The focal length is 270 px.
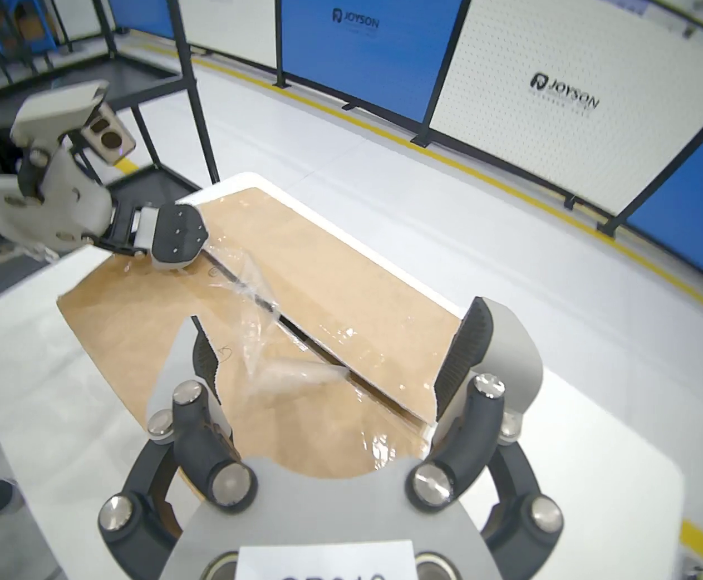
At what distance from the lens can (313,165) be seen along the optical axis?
1.664m

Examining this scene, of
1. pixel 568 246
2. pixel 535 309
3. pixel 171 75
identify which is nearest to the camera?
pixel 171 75

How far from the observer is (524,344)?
3.18 inches

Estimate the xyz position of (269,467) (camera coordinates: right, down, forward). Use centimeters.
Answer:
(-1.8, 4.0, 5.8)

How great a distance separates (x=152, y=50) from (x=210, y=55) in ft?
1.988

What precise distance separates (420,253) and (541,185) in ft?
4.154

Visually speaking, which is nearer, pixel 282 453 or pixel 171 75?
pixel 282 453

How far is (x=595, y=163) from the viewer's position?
5.285 feet

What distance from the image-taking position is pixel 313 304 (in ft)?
0.747

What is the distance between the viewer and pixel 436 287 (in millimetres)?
1255

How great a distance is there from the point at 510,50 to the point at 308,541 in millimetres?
2268

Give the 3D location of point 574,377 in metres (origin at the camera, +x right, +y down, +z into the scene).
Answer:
(0.921, 0.369, 1.102)

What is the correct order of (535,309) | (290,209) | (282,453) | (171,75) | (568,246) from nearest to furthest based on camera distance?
1. (282,453)
2. (290,209)
3. (171,75)
4. (535,309)
5. (568,246)

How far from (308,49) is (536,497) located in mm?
2790

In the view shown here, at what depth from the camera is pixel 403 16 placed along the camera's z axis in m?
1.635

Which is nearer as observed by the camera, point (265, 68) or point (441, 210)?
point (441, 210)

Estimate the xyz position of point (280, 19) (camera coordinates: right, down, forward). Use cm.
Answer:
(-54.9, -210.4, 196.0)

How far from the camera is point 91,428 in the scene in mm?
295

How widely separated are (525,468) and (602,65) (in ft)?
7.209

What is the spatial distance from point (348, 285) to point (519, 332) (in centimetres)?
17.4

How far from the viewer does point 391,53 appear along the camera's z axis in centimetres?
181.6

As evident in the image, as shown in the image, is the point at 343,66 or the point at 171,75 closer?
the point at 171,75

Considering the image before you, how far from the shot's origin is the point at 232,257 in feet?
0.792
